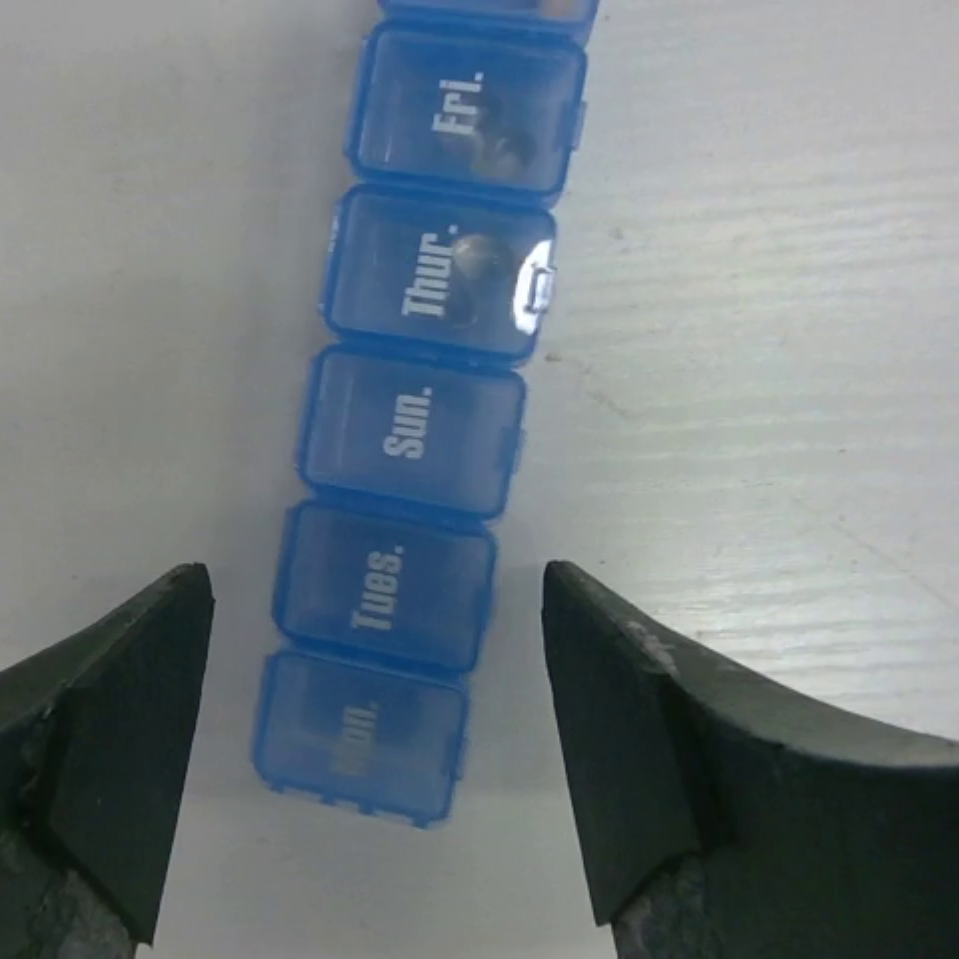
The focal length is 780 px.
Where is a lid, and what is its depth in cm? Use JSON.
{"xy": [366, 738], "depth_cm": 14.2}
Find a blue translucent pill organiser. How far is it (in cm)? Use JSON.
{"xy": [468, 110], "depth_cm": 13.2}
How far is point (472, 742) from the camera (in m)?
0.162
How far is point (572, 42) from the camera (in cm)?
13.0
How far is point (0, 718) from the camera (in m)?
0.079
